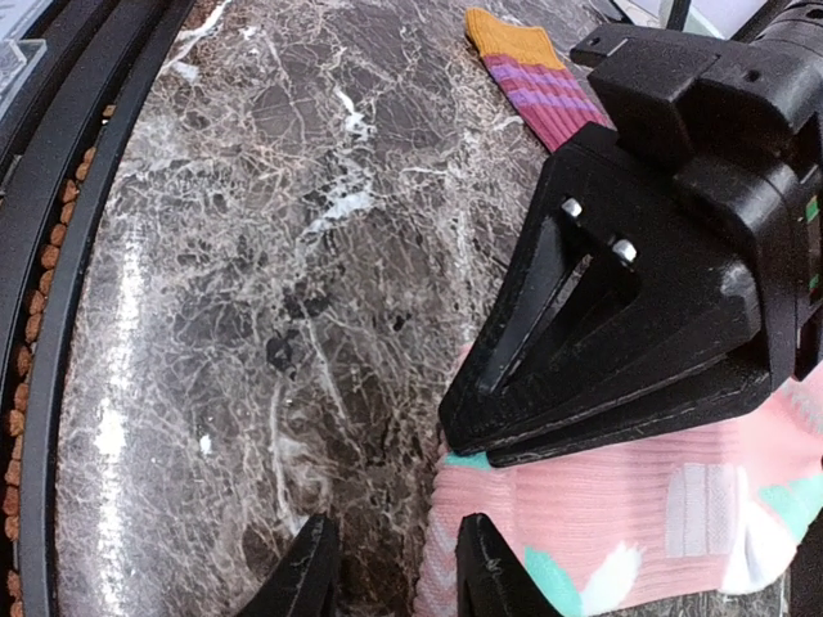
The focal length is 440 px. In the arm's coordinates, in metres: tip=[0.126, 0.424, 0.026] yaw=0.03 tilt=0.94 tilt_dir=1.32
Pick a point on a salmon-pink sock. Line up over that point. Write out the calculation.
Salmon-pink sock: at (704, 508)
Going straight down, the gripper lands at: (376, 528)
Error right in the picture ≈ 0.139 m
Error up in the picture ≈ -0.008 m, after correcting for the viewing angle (in raw pixels, the point is above the landing spot)
Picture right, in the arm's axes = (cos(yaw), sin(yaw)) = (cos(0.03), sin(0.03)) = (1.000, 0.030)
Picture up, in the arm's axes = (-sin(yaw), cos(yaw)) = (-0.030, 1.000)
Move = error right × picture right + error up × picture up = 0.139 × (1.000, 0.030) + (-0.008) × (-0.030, 1.000) = (0.139, -0.004) m
Target = tip + move = (0.126, 0.424) + (0.139, -0.004) = (0.265, 0.420) m
Distance to move = √(0.139² + (-0.004)²) = 0.139 m
Lined up to begin with (within 0.02 m)? 0.139 ≥ 0.02, so no
